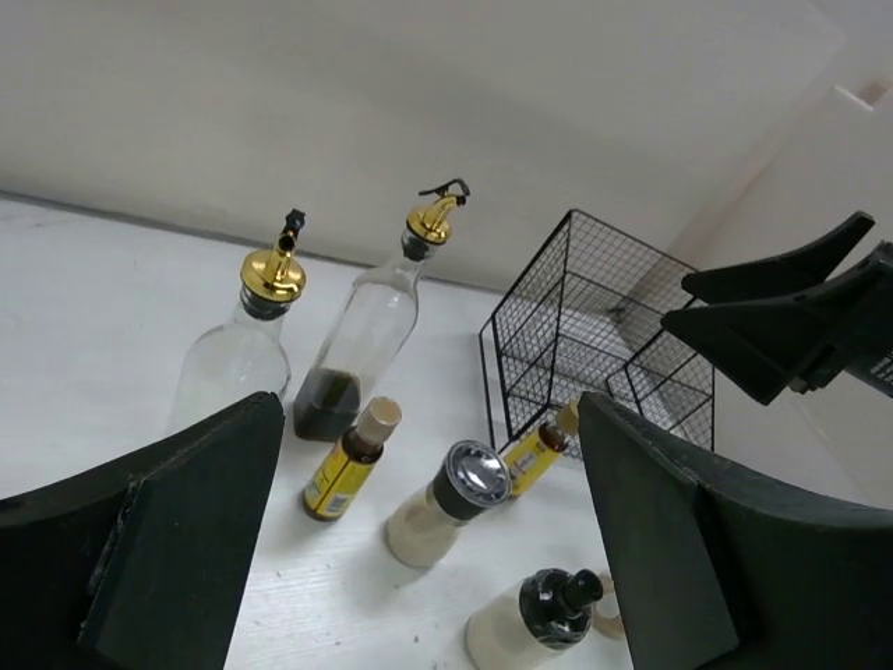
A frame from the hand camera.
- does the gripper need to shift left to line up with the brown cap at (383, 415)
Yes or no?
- yes
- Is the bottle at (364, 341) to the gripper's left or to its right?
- left
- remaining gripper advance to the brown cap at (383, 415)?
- around 138 mm
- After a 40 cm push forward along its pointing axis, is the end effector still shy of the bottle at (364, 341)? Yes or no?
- no
